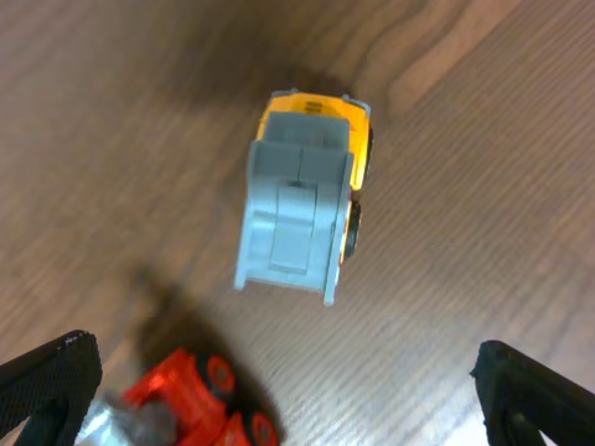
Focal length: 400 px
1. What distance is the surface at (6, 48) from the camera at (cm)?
26.0cm
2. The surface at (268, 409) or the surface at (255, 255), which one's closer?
the surface at (255, 255)
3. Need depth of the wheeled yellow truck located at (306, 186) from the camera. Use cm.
16.9cm
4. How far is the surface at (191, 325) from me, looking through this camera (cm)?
25.2cm
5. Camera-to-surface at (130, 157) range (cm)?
25.3cm
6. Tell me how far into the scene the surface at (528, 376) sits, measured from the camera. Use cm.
7.7cm
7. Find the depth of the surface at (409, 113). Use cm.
23.5cm
